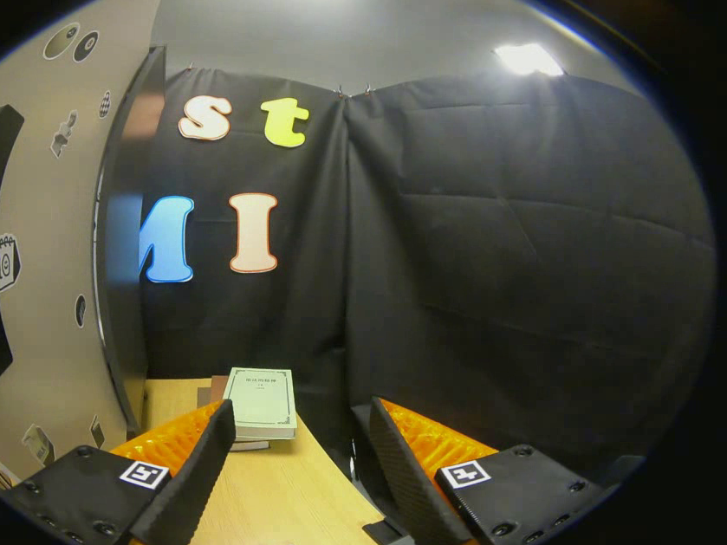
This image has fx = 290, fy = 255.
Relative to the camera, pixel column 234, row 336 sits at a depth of 76.2 cm.
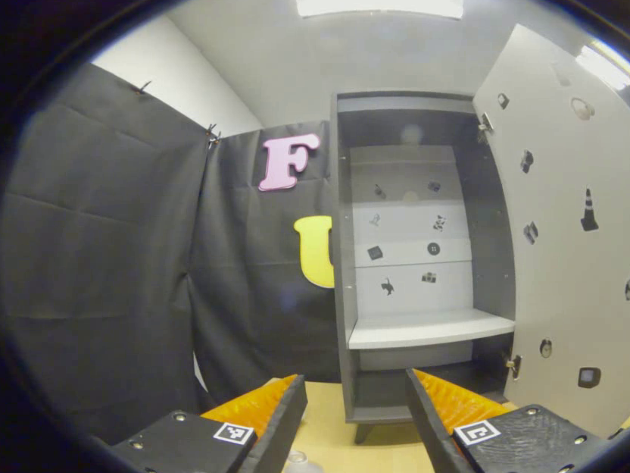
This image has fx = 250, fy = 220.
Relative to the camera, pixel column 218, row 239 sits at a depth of 32.5 cm.
